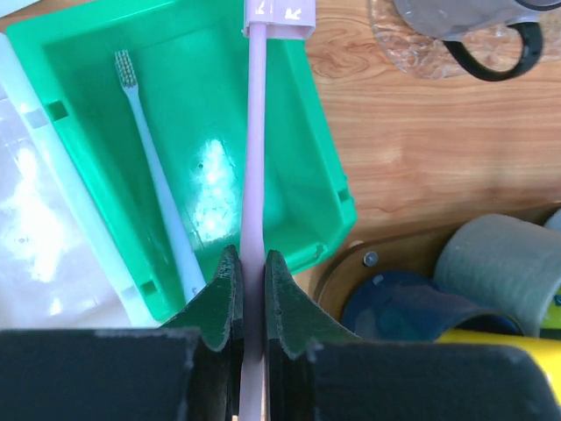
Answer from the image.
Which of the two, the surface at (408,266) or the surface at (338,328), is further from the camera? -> the surface at (408,266)
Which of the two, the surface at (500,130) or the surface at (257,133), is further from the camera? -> the surface at (500,130)
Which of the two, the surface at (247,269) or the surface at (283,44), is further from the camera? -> the surface at (283,44)
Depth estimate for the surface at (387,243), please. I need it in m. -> 0.293 m
